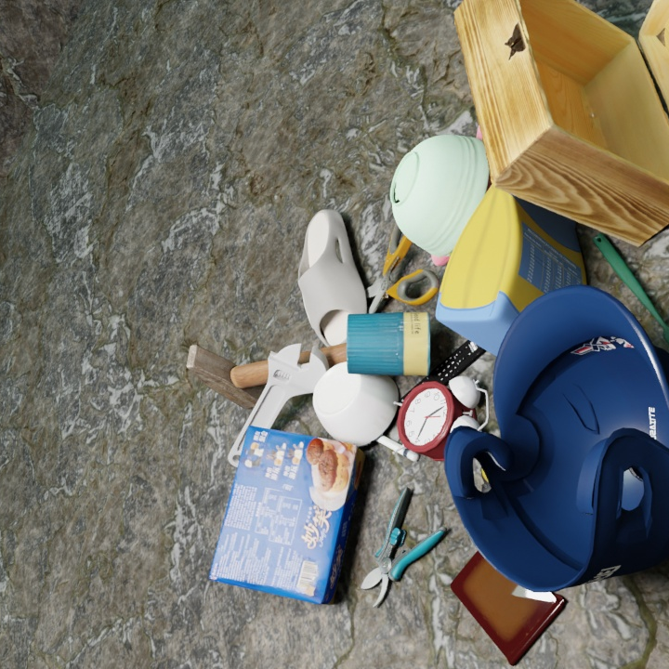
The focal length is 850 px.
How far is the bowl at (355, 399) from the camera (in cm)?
115.1
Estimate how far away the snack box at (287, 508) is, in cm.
111.5
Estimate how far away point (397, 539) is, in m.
1.033
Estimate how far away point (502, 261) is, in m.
0.929
